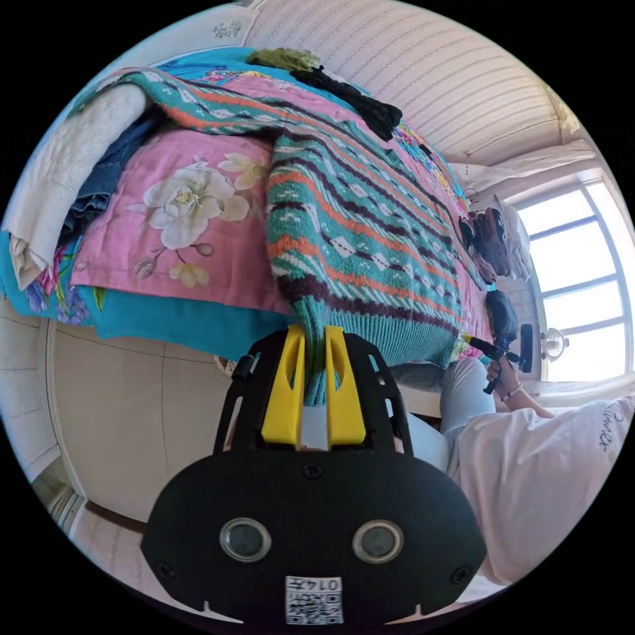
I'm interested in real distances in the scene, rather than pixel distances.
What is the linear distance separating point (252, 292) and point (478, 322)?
0.725 metres

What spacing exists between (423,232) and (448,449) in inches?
17.82

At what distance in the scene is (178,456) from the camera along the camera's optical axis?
1.406 ft

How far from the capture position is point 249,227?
6.63 inches

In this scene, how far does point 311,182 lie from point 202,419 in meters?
0.687

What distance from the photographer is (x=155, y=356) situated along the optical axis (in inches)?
17.85

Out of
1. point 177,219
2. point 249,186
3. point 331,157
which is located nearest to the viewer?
point 177,219

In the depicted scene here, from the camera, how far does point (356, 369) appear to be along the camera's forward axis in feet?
0.288

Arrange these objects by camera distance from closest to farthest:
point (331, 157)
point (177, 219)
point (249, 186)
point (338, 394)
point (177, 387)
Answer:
point (338, 394), point (177, 219), point (249, 186), point (331, 157), point (177, 387)

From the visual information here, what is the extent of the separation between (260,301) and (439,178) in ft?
3.723

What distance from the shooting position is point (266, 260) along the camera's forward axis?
18.3 cm

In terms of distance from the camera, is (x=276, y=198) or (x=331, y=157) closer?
(x=276, y=198)

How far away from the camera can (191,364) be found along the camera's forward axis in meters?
0.512

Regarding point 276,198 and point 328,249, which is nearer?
point 276,198

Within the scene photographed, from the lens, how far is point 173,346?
49.2cm

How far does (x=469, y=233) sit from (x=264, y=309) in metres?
0.889

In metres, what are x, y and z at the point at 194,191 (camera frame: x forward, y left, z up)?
(0.136, 0.129, 0.137)

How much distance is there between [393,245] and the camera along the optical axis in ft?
0.879

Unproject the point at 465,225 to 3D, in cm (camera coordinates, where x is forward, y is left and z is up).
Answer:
(59.6, -64.0, 43.1)

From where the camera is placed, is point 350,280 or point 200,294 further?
point 350,280

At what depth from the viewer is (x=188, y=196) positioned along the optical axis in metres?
0.134

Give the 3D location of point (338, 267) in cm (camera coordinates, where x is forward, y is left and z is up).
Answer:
(20.8, -2.2, 6.5)

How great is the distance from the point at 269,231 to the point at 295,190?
54 mm
